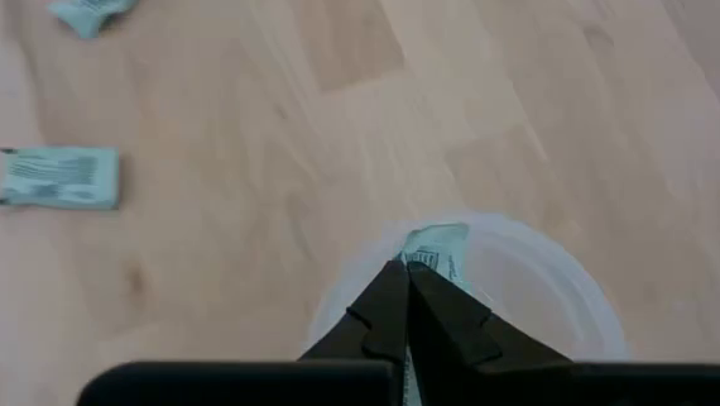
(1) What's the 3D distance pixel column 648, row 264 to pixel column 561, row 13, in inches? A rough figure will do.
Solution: 5 in
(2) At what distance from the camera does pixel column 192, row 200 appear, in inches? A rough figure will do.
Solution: 8 in
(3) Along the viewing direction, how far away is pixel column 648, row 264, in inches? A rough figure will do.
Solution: 7 in
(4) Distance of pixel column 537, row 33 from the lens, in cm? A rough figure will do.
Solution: 22 cm
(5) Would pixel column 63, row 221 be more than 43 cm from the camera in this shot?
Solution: no
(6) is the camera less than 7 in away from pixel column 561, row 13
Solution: no
